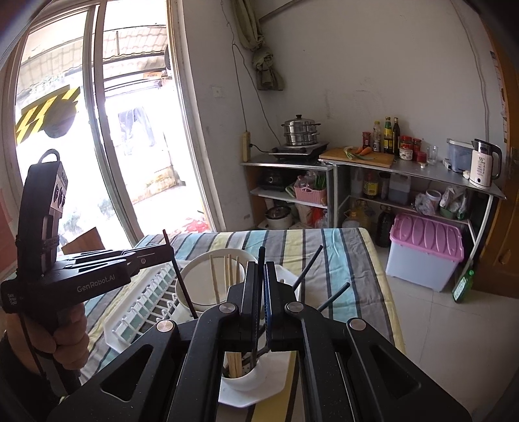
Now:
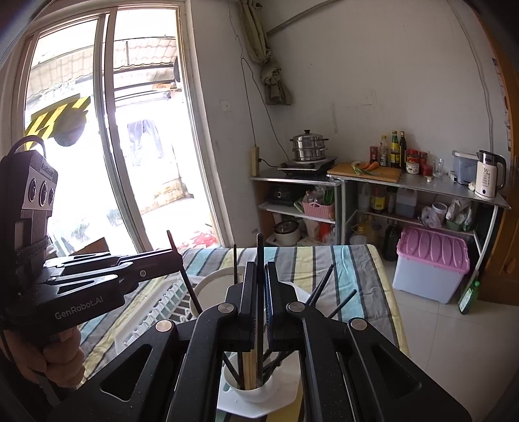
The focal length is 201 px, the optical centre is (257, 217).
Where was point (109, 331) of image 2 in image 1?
[99, 320]
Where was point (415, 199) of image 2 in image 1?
[408, 185]
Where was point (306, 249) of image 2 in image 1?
[296, 231]
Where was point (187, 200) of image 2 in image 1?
[179, 187]
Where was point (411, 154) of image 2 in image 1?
[405, 140]
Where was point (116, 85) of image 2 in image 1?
[106, 75]
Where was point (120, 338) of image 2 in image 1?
[109, 326]
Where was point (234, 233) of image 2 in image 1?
[226, 218]
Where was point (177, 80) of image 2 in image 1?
[168, 68]
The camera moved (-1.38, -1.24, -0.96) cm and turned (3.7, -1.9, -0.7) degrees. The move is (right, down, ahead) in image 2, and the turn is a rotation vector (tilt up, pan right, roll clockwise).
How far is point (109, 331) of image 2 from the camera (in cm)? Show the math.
Same point in image 1: (99, 320)
Lens distortion: too large to triangulate
Depth by eye ≈ 33.3 cm
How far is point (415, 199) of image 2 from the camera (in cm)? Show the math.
Same point in image 1: (408, 185)
Lens distortion: too large to triangulate
Depth by eye ≈ 103.6 cm
